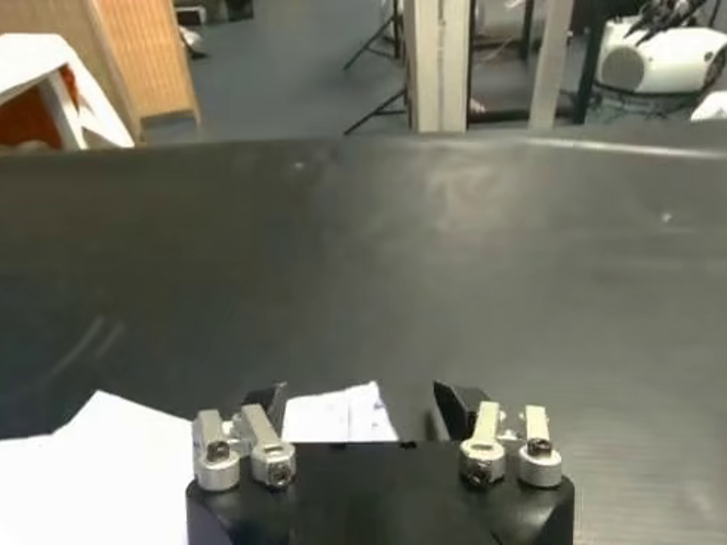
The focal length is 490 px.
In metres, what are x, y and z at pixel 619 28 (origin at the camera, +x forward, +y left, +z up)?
(2.266, -1.158, 1.102)

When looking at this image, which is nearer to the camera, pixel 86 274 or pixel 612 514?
pixel 612 514

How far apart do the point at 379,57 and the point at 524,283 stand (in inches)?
128.38

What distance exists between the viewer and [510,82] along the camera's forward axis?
2707 mm

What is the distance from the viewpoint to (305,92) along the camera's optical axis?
2856mm

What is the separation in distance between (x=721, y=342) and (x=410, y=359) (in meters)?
0.160

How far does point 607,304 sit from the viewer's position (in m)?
0.284

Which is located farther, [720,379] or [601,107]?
[601,107]

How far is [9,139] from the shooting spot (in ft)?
3.789

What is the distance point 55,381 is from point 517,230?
307 mm

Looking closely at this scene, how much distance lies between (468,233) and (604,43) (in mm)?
2459

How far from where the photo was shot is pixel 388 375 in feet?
0.842

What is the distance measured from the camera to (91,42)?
6.143ft

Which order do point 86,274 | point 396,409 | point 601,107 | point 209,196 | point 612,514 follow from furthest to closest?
point 601,107 > point 209,196 > point 86,274 > point 396,409 > point 612,514

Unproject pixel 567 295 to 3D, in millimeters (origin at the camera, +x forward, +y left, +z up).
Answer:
(292, -120, -14)

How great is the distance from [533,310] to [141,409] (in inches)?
8.69

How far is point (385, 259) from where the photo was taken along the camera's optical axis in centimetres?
32.9

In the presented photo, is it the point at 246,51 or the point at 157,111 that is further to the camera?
the point at 246,51

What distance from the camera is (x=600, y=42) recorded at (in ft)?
6.372

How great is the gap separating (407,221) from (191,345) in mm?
175

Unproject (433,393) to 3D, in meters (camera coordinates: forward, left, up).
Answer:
(0.246, -0.035, -0.061)

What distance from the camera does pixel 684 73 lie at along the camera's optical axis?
228.0 centimetres

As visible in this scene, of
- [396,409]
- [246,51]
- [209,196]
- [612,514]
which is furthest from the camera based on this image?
[246,51]
